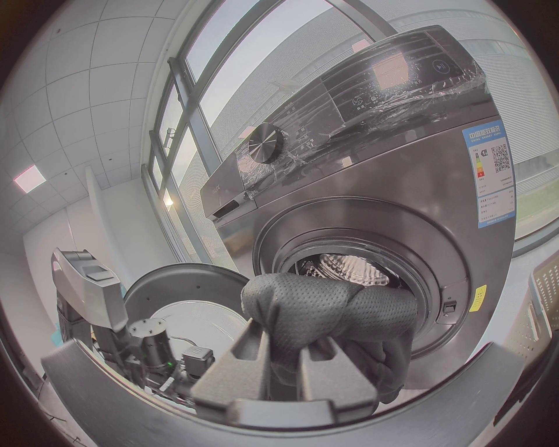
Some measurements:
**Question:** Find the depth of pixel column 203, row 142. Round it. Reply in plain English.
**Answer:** Estimated at 122cm.

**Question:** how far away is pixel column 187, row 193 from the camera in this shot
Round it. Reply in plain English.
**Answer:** Around 203cm.

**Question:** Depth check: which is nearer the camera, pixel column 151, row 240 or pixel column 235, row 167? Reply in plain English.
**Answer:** Pixel column 235, row 167 is closer.

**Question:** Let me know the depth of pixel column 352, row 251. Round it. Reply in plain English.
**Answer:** Pixel column 352, row 251 sits about 20cm away.

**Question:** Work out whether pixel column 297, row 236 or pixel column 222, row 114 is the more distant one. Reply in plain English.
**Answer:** Farther: pixel column 222, row 114

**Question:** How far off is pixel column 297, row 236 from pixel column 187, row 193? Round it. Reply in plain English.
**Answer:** It's about 231cm.

